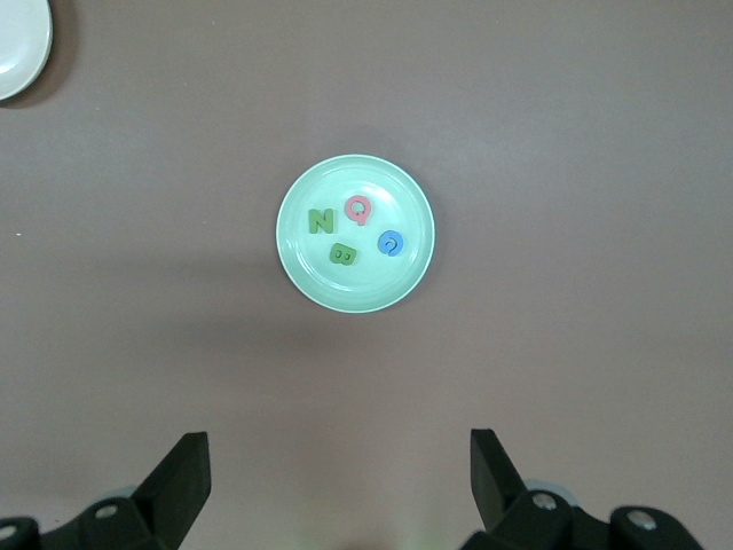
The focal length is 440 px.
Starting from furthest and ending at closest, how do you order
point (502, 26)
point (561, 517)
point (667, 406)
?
1. point (667, 406)
2. point (502, 26)
3. point (561, 517)

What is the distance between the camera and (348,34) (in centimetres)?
53.9

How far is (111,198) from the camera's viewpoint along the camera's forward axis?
0.579 metres

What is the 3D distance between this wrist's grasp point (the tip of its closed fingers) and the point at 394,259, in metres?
0.424

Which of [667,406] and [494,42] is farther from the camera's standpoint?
[667,406]

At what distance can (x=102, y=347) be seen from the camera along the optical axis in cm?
61.4

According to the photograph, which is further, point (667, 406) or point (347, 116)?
point (667, 406)

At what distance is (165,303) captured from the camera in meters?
0.601

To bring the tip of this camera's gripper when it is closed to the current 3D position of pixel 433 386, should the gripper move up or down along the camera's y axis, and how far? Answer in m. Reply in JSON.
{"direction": "down", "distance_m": 0.092}

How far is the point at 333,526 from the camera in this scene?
65.1 centimetres

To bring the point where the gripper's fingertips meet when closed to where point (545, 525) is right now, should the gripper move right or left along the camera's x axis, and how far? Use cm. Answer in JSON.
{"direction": "right", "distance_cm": 4.9}

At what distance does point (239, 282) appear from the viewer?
593mm

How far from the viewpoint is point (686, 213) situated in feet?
1.852

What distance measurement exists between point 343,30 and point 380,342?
398 mm

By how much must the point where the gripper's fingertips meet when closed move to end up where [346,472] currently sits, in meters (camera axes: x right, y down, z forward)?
(-0.022, 0.222, 0.472)

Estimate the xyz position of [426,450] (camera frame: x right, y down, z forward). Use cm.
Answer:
(8.2, 24.7, 62.8)

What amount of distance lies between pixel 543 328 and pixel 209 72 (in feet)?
1.785

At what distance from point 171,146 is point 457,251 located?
1.292 ft

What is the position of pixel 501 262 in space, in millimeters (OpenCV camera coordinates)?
(173, -18, 581)

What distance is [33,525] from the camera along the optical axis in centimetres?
10.1

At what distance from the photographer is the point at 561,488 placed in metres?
0.633

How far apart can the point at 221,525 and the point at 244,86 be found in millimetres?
621

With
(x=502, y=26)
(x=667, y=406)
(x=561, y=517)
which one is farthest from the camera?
(x=667, y=406)

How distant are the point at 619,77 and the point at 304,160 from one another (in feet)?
1.322

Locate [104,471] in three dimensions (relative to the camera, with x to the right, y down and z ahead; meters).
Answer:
(-0.388, 0.286, 0.644)

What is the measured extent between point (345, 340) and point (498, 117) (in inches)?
13.76

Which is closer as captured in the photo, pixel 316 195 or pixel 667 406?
pixel 316 195
